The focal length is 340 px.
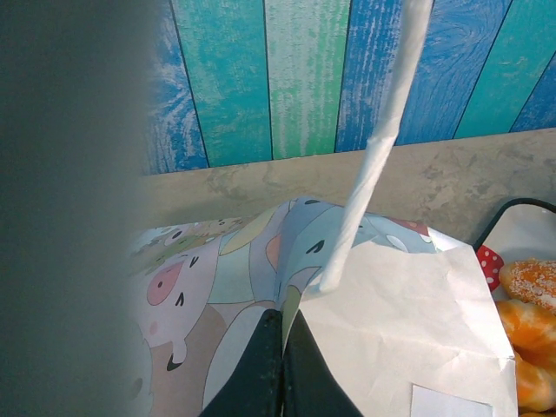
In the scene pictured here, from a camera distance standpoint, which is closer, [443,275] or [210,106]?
[443,275]

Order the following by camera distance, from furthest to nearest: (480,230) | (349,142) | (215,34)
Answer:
(349,142), (480,230), (215,34)

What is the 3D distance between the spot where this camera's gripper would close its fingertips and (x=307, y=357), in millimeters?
30

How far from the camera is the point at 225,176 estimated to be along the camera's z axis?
470 mm

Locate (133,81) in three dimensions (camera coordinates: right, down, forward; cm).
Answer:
(-17.2, -15.1, 39.7)

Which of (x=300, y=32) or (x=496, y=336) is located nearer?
(x=496, y=336)

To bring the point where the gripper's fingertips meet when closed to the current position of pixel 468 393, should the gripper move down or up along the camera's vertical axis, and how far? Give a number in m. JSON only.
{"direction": "down", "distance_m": 0.057}

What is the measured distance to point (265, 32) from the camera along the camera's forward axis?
0.377 metres

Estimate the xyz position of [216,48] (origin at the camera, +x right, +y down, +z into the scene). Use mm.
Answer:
(-71, -181, 381)

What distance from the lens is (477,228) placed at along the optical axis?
405mm

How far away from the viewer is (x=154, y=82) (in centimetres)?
40.0

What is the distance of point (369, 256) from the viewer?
168 mm

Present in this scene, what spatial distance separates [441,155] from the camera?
48.5 centimetres

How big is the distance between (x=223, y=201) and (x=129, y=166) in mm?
136

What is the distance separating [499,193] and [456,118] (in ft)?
0.432

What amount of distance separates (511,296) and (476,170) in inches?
7.80

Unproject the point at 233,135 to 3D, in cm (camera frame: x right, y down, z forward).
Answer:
(-6.4, -10.2, 47.0)

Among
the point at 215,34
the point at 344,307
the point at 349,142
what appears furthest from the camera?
the point at 349,142

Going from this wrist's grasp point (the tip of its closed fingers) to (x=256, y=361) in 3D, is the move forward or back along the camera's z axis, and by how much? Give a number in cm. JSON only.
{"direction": "back", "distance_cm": 3.1}

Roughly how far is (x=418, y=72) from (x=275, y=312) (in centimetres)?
44.2

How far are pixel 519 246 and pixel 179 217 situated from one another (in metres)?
0.402

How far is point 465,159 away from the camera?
1.571ft

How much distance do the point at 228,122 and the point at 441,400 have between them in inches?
15.28

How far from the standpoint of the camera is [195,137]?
1.524 ft

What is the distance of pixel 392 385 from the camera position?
16.0 cm

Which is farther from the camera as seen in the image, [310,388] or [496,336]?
[496,336]

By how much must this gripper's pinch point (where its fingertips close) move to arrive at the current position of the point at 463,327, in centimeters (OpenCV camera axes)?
(9.2, 2.6, 7.4)
